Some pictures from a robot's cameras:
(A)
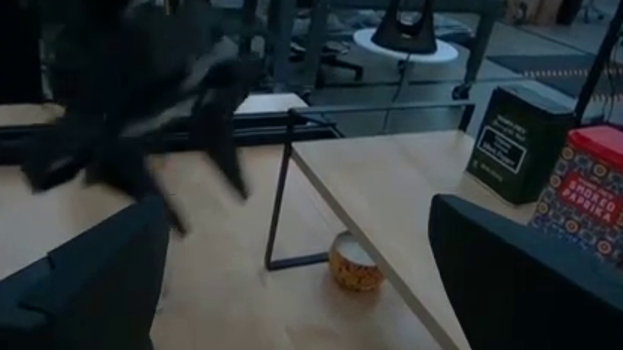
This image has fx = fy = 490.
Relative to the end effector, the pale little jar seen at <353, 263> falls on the right.
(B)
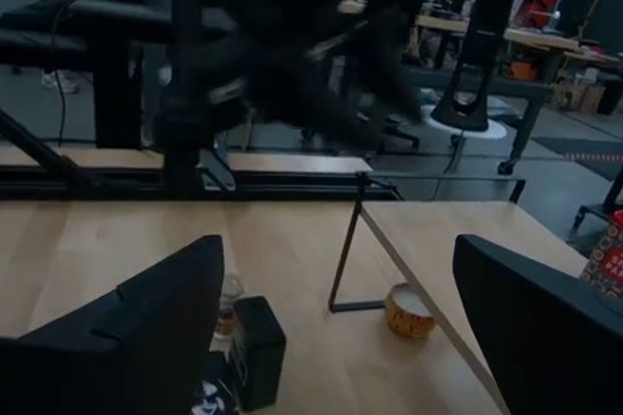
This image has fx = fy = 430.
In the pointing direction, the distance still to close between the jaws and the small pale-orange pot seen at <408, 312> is 30 cm.
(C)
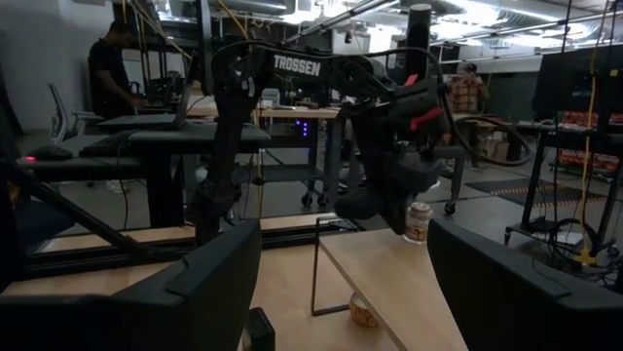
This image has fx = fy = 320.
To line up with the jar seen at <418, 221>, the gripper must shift right.
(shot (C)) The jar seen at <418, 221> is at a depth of 50 cm.
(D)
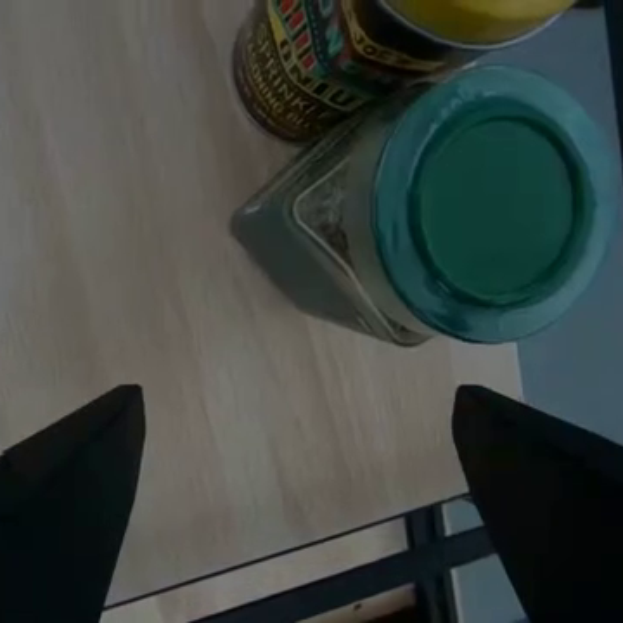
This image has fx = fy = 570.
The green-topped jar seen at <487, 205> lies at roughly 9 cm from the camera.
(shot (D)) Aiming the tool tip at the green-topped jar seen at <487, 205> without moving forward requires 3 cm right and 4 cm up.
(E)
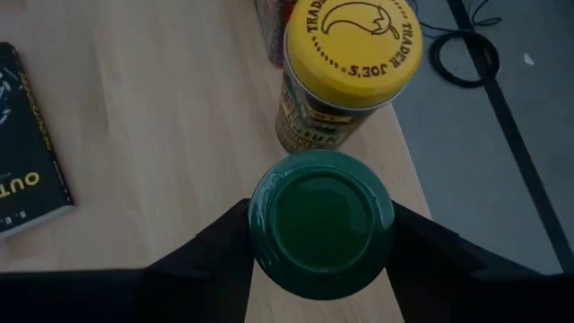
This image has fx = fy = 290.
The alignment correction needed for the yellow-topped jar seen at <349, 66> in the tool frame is 1 cm right and 5 cm up.
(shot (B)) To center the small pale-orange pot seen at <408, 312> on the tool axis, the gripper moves 11 cm right and 25 cm down.
